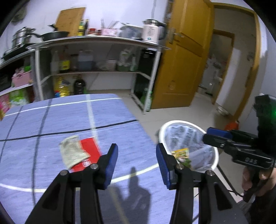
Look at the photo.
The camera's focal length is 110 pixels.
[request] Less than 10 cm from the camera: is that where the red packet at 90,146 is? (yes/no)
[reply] No.
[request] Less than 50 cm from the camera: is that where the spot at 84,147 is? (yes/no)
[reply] Yes.
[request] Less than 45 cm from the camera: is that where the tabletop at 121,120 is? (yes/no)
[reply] Yes.
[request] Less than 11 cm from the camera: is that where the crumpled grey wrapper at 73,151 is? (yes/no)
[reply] No.
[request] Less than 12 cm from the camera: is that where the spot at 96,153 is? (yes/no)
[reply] No.
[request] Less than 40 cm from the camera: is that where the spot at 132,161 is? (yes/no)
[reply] Yes.
